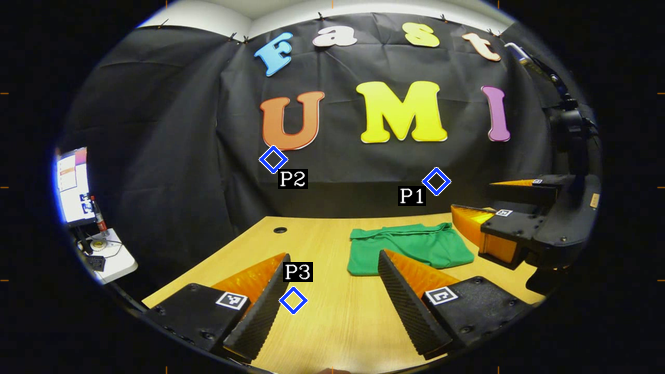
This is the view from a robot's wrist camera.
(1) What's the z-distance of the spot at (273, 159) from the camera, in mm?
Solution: 660 mm
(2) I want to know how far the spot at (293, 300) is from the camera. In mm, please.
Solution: 272 mm
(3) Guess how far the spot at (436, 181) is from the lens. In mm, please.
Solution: 571 mm
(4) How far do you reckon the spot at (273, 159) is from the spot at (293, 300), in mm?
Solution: 588 mm
